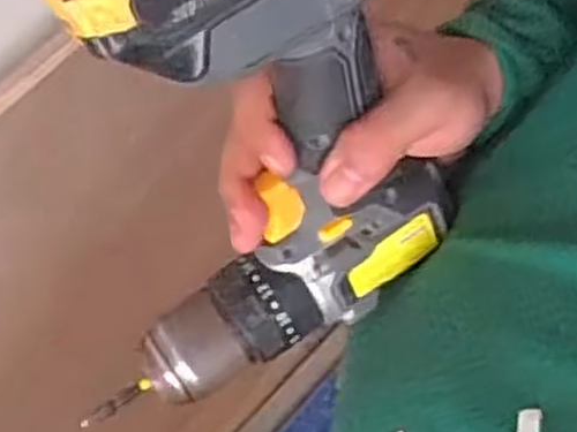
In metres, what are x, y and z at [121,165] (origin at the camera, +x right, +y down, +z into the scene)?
(-0.137, -0.042, 0.678)

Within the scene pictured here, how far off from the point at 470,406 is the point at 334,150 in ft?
0.36

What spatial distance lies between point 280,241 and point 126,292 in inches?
18.58

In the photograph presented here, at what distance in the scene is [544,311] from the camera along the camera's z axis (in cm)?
29.2

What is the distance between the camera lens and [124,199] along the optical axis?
2.343 ft

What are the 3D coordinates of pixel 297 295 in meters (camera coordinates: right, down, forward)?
(0.004, 0.034, 0.370)

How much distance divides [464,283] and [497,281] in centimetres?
2.2

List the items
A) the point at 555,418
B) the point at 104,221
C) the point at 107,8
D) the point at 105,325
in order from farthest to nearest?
the point at 105,325 → the point at 104,221 → the point at 555,418 → the point at 107,8

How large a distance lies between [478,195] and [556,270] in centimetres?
8.1

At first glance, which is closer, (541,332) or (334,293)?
(541,332)

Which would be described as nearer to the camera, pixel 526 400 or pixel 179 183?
pixel 526 400

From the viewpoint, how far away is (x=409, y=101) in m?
0.33

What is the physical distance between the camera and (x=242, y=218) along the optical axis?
1.149 feet

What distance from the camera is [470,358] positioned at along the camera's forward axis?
32.3cm

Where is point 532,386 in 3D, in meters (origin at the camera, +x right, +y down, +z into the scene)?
(0.083, 0.057, 0.289)

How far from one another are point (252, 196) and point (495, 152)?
0.362ft

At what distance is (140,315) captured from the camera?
828 millimetres

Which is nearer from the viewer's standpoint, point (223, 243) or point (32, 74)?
point (32, 74)

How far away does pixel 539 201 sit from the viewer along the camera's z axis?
329mm

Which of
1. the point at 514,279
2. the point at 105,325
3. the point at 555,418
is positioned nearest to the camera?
the point at 555,418

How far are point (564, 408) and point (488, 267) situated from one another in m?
0.07

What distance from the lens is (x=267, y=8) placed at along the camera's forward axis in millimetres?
268

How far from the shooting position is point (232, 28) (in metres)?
0.27
